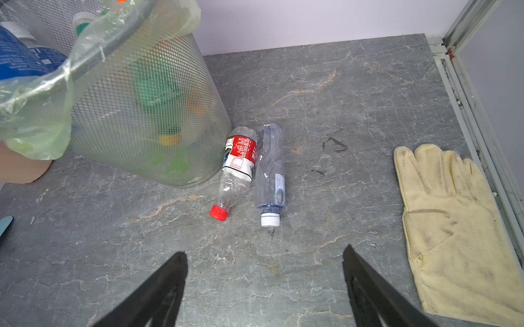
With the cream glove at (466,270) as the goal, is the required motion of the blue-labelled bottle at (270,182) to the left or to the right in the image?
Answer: right
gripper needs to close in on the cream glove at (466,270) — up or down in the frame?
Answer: down
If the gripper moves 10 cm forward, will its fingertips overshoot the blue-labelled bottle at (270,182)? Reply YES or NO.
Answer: NO
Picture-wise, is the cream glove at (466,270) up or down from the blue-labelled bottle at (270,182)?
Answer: down
